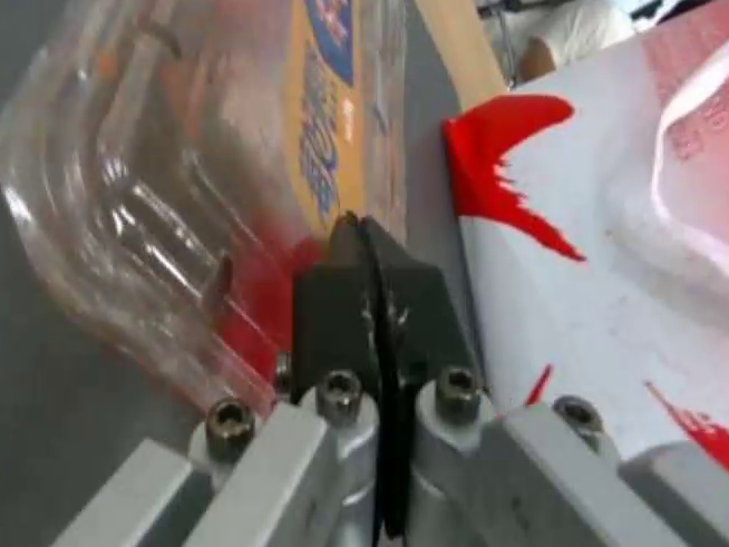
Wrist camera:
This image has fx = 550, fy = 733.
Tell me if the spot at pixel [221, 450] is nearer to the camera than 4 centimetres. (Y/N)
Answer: N
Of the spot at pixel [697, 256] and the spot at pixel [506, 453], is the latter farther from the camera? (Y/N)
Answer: N
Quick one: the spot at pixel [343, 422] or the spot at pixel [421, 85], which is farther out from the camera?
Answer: the spot at pixel [421, 85]
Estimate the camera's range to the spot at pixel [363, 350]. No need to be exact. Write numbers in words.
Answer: eleven centimetres
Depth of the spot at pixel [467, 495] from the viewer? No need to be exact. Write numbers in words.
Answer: ten centimetres
